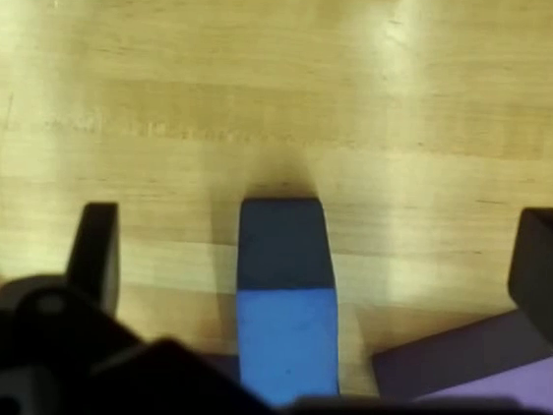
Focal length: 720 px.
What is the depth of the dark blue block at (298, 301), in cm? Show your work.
Actual span ~ 3.6 cm
Edge pixels: (236, 303), (336, 301)
Span in the image = sqrt((336 - 236)**2 + (303 - 301)**2) = 100 px
Distance from the camera = focal length * actual span / span in the image = 720 * 3.6 / 100 = 25.9 cm
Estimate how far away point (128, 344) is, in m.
0.10
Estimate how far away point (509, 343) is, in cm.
32.5
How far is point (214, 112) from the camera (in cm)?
32.1
